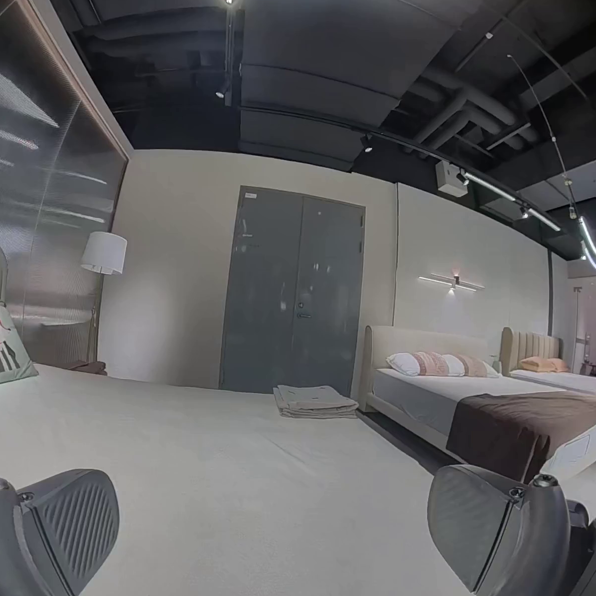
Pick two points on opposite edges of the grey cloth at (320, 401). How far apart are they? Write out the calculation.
True size ≈ 31.4 cm
Edge pixels: (276, 401), (355, 402)
Size in pixels = √((355 - 276)² + (402 - 401)²) = 79 px
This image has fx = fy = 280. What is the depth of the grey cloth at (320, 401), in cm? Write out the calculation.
Distance from the camera = focal length × true size / size in pixels = 280 × 31.4 / 79 = 111.3 cm
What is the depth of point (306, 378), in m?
2.98
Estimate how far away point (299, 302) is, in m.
2.94
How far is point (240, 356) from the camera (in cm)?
287.1
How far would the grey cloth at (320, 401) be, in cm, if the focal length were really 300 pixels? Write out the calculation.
Distance from the camera = focal length × true size / size in pixels = 300 × 31.4 / 79 = 119.2 cm
